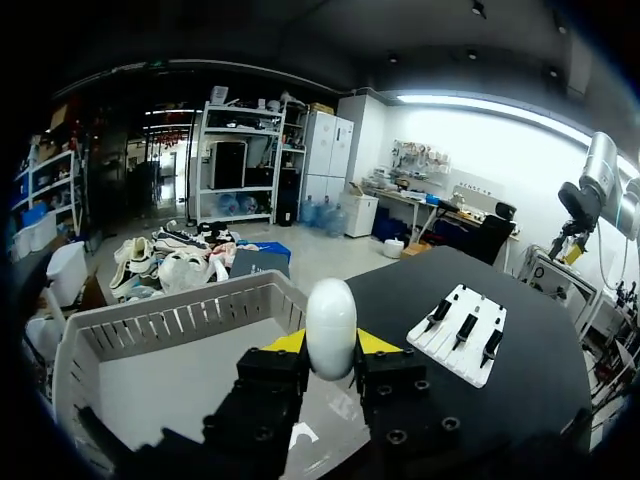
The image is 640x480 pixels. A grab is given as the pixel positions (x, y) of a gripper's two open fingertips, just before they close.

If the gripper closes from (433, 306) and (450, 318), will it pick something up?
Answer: Yes

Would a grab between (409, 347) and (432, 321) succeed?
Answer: No

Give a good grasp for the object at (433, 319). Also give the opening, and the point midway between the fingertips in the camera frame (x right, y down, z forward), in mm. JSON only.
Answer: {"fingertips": [[429, 309], [447, 322]], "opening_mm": 44, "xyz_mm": [191, 118, 344]}

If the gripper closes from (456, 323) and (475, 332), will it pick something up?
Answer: Yes

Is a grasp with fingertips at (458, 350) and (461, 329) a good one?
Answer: No

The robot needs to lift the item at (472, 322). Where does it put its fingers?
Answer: [[452, 329], [471, 341]]

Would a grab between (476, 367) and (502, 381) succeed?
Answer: No

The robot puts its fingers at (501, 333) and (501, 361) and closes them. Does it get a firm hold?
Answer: No

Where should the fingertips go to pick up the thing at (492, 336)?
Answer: [[478, 346], [496, 357]]

